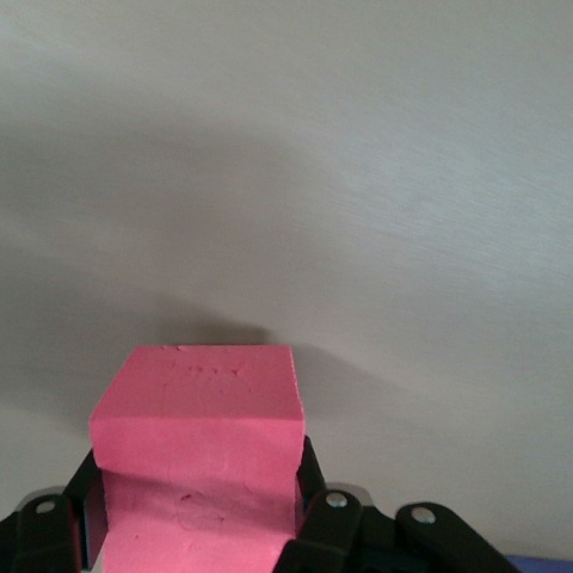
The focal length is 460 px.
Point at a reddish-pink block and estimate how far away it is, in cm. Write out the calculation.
Position in the image: (197, 426)
Opposite edges: (96, 458), (300, 458)
Size in pixels = 300 - 96 = 204 px
Real size ≈ 5.6 cm
Distance = focal length × real size / size in pixels = 460 × 5.6 / 204 = 12.6 cm
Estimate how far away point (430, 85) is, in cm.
16.9
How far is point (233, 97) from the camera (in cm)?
17.4
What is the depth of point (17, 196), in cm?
19.0
